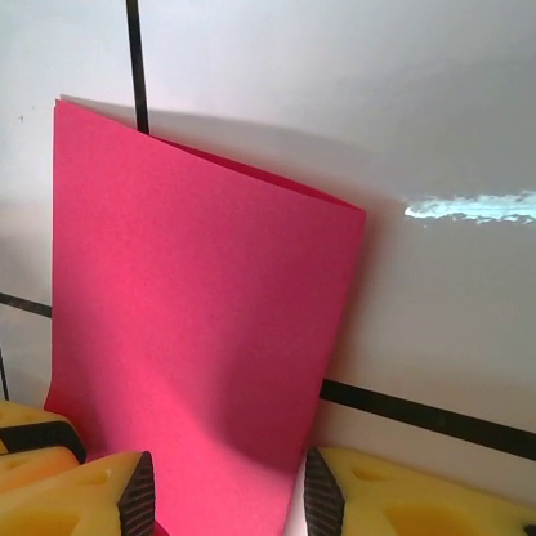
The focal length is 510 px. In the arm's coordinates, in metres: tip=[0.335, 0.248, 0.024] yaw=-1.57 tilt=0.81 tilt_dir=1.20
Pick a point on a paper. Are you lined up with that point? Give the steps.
Paper: pixel (202, 272)
Going straight down, the gripper lands at: (264, 455)
Error right in the picture ≈ -0.015 m
Error up in the picture ≈ 0.035 m
Picture right, in the arm's axes = (cos(yaw), sin(yaw)) = (cos(-1.57), sin(-1.57)) = (0.001, -1.000)
Picture up, in the arm's axes = (-sin(yaw), cos(yaw)) = (1.000, 0.001)
Move = error right · picture right + error up · picture up = -0.015 · (0.001, -1.000) + 0.035 · (1.000, 0.001) = (0.035, 0.015) m
Target = tip + move = (0.335, 0.248) + (0.035, 0.015) = (0.370, 0.263) m
Distance to move = √(0.035² + 0.015²) = 0.038 m
Lined up (within 0.02 m)? 0.038 ≥ 0.02, so no
